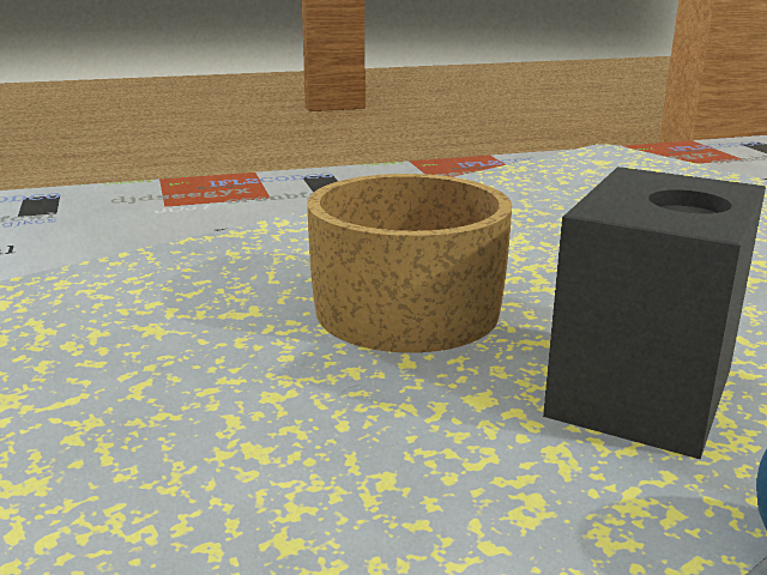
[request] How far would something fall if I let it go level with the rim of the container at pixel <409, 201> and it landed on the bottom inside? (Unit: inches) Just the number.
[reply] 1.6
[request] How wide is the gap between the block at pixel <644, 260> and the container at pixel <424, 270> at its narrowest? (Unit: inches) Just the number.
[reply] 1.4
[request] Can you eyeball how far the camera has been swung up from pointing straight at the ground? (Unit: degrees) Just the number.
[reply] 67
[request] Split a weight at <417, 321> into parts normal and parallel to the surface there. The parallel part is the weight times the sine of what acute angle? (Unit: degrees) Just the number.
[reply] 86
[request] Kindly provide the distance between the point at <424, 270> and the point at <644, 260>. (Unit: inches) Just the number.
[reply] 3.2
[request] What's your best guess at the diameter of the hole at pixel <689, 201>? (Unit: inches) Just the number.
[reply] 0.9
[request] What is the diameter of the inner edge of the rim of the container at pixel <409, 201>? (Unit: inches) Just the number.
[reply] 2.6
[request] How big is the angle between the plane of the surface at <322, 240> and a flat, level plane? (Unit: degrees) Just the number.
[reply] 90
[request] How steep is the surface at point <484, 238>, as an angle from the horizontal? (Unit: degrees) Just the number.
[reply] 90
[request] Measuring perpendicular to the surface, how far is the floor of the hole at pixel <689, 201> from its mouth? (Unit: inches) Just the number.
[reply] 0.2
